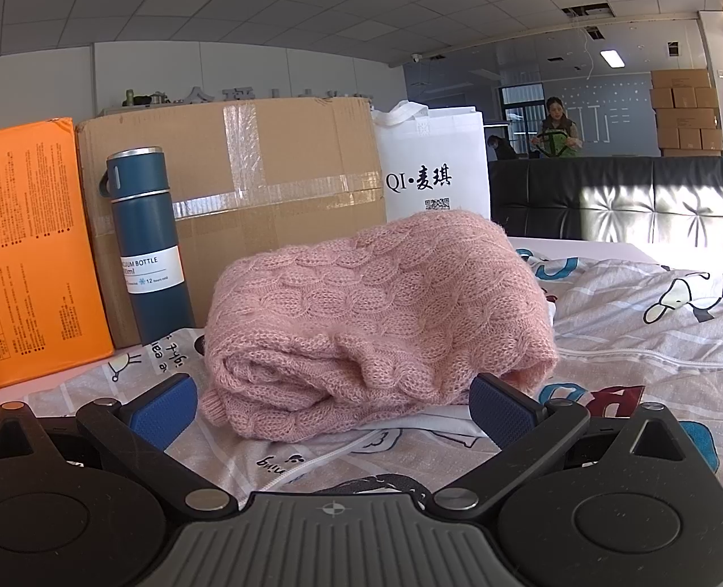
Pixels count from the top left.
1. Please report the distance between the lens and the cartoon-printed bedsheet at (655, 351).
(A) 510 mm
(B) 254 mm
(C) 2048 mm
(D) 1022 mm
(B) 254 mm
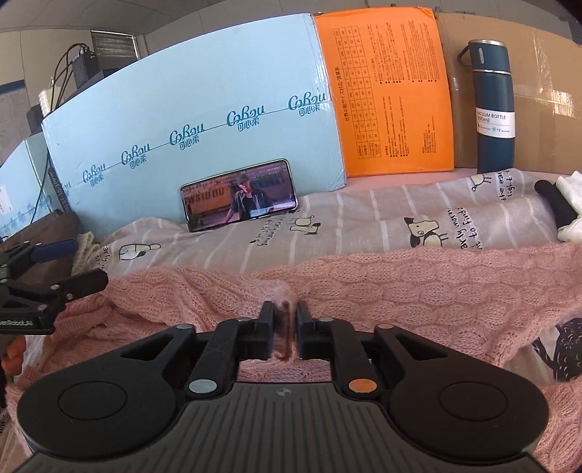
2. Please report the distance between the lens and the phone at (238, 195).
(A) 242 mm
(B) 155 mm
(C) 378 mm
(C) 378 mm
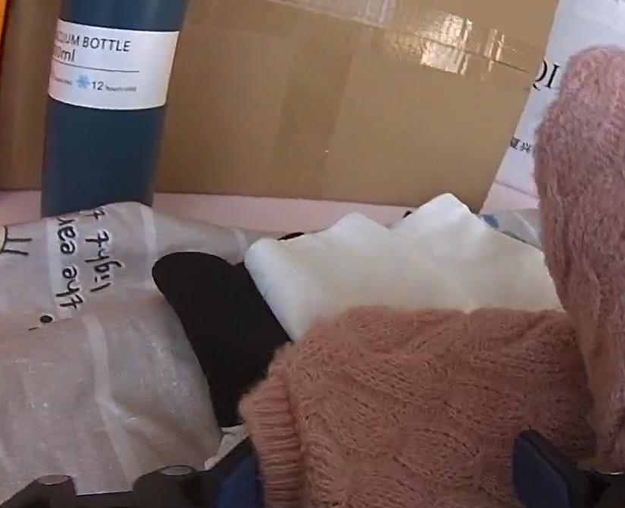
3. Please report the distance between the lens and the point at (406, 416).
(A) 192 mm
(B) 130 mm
(B) 130 mm
